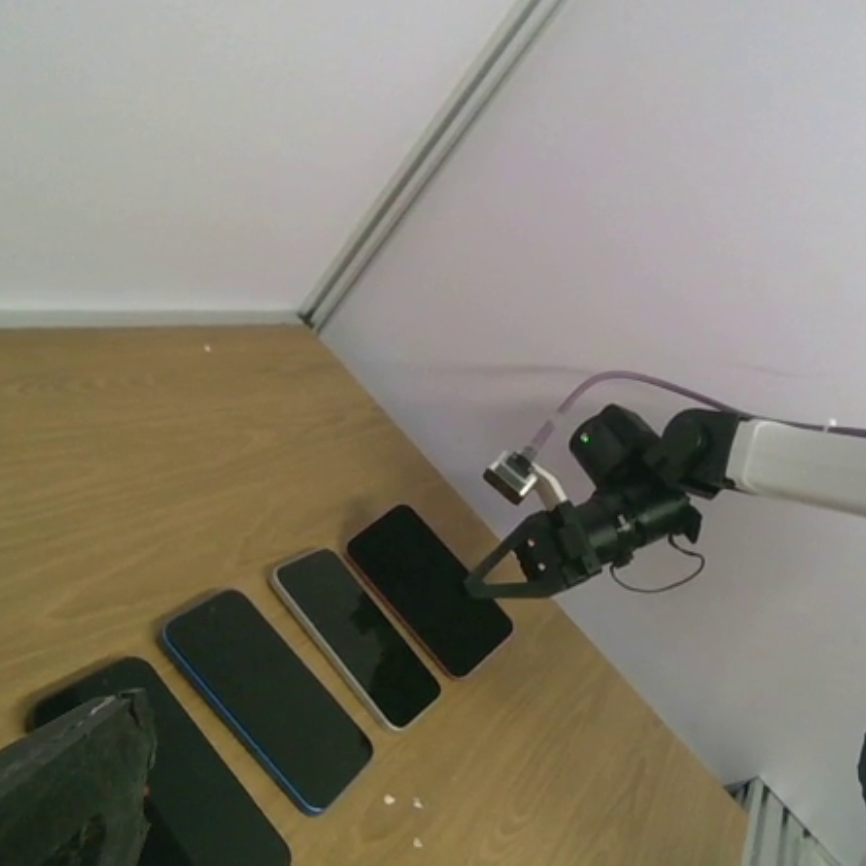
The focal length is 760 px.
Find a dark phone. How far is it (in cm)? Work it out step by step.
Location: (315, 583)
Edge pixels: (295, 559), (418, 713)
Apparent size = sqrt((418 - 295)^2 + (713 - 559)^2) = 197 px
True size: about 14.3 cm
Depth = focal length * true size / apparent size = 760 * 14.3 / 197 = 55.2 cm
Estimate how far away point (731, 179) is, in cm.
71.6
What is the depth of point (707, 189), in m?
0.725
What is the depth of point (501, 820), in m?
0.534
